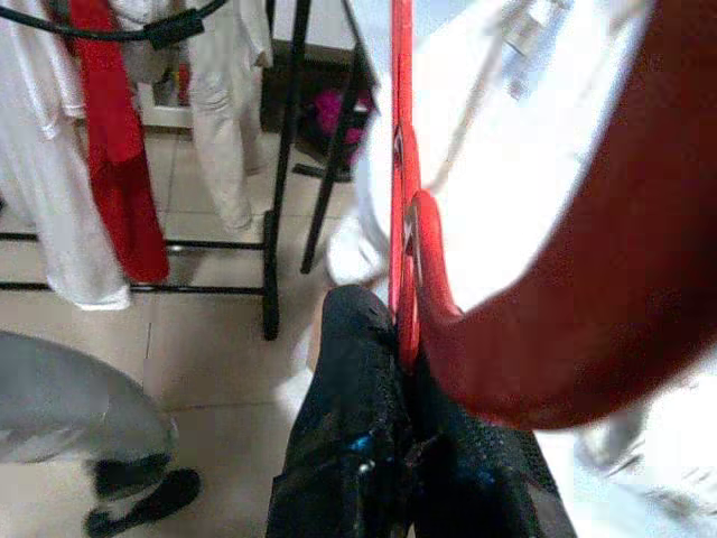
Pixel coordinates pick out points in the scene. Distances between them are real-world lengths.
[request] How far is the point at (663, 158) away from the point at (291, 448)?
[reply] 0.063 metres.
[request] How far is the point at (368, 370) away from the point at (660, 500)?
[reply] 0.239 metres.
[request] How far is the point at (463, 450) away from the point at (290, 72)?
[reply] 0.739 metres.
